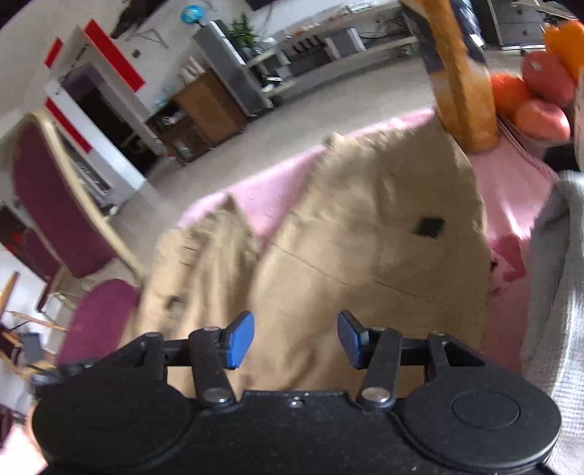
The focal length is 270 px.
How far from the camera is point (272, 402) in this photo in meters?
0.054

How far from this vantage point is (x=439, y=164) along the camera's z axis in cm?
30.3

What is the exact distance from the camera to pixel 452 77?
25.0cm

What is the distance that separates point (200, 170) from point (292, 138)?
36.70 inches

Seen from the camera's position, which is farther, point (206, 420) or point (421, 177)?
point (421, 177)

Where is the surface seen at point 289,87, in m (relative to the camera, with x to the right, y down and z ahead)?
(-0.056, -1.394, 1.974)

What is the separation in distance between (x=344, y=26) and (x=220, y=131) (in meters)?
1.363

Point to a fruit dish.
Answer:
[526,137]

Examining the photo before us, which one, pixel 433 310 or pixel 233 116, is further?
pixel 233 116

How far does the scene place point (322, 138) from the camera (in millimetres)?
1339

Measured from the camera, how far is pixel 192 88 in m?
1.786

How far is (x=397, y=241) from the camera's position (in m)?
0.279

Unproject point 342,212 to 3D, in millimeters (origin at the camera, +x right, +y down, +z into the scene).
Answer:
(61, -53, 348)

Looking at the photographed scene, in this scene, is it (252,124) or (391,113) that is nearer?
(391,113)

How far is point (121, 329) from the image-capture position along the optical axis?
1.371ft

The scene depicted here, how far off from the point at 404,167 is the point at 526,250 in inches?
7.96

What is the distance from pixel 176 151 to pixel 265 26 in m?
1.412

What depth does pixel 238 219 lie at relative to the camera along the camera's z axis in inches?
17.89
